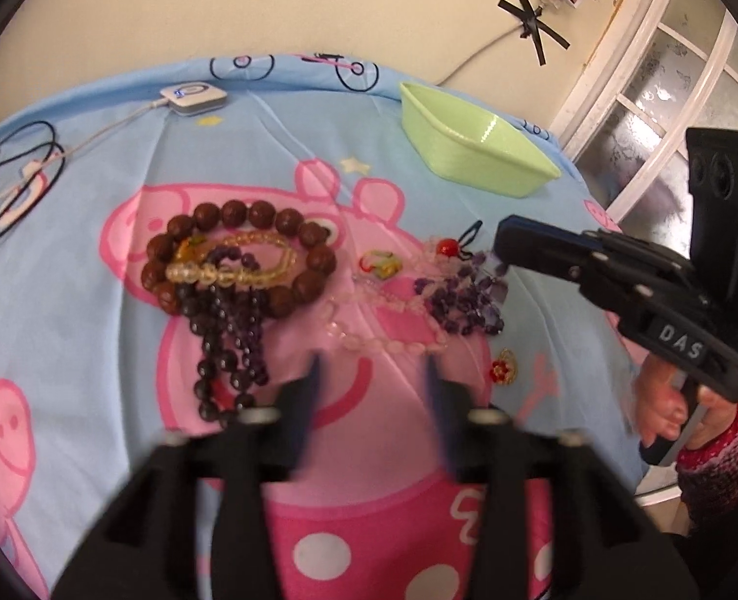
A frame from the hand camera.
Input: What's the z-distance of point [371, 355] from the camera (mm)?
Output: 146 millimeters
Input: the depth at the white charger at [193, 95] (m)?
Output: 0.231 meters
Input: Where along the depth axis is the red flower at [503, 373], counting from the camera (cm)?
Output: 15.5 centimeters
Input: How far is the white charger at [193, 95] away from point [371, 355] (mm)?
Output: 327 millimeters
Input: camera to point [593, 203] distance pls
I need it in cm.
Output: 43.3 centimeters
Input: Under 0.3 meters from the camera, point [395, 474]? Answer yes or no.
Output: Yes
